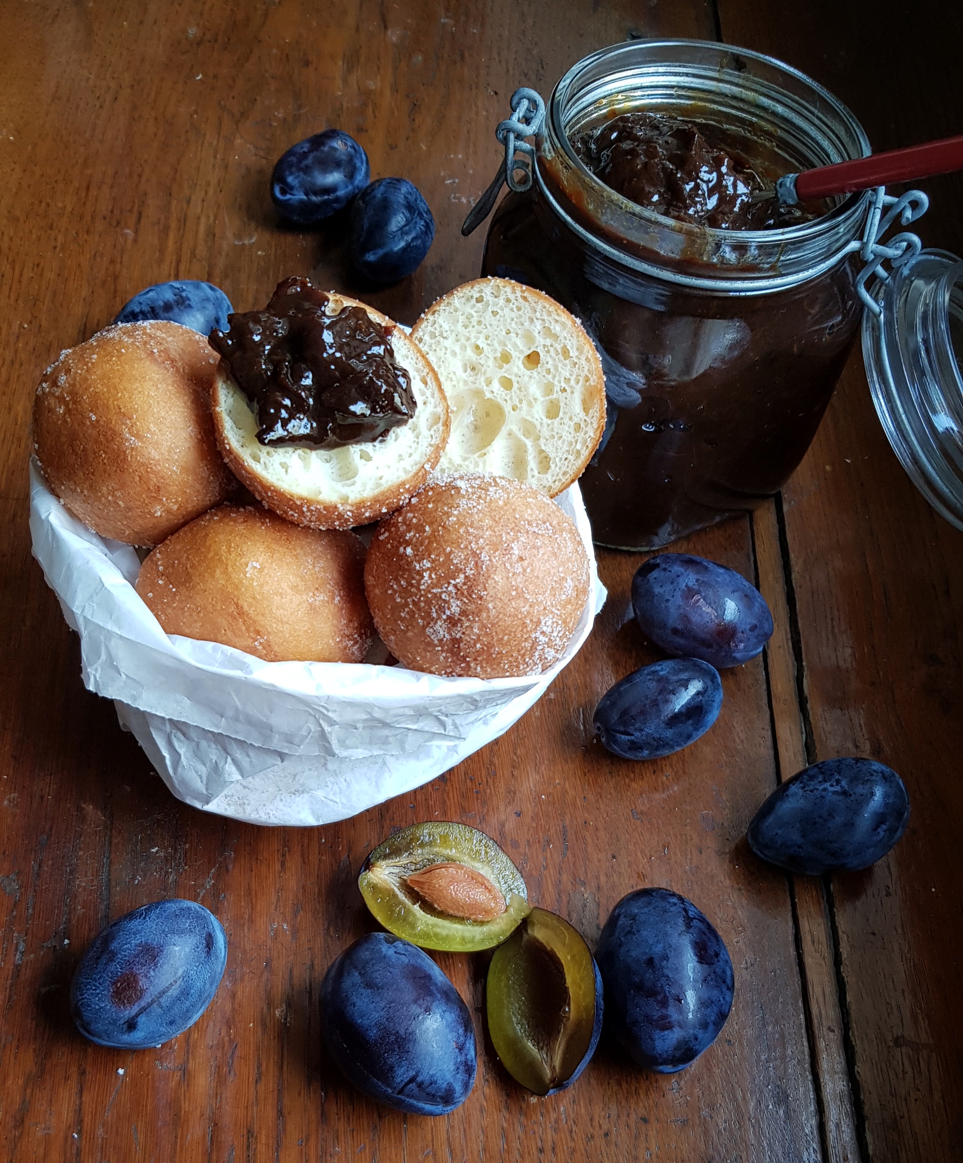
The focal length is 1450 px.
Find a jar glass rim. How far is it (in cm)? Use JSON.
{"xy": [690, 229], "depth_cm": 37.9}
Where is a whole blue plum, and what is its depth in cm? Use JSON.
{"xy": [398, 1026], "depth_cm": 34.7}
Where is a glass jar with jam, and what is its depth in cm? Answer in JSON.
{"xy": [692, 271], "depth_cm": 38.8}
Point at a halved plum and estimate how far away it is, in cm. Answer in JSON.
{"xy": [543, 1004], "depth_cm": 37.2}
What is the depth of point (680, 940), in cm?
36.9
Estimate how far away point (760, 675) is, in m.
0.447
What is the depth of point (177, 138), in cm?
52.2
